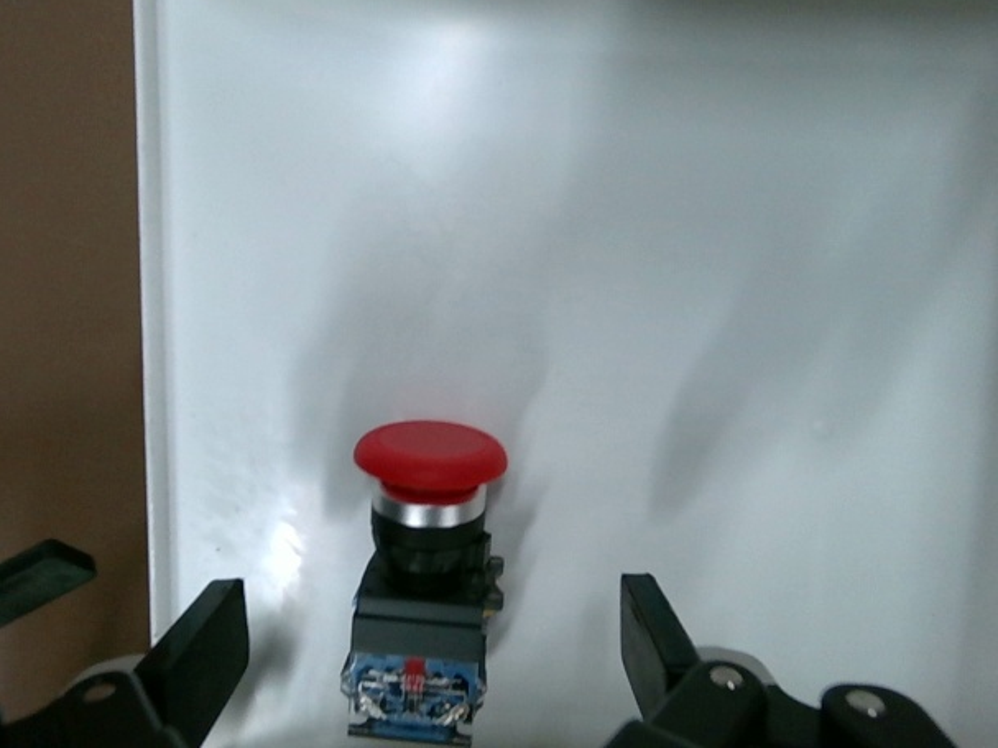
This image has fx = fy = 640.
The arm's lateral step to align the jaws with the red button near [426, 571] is 0.3cm left.
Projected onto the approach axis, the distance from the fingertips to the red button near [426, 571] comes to 1.5cm.
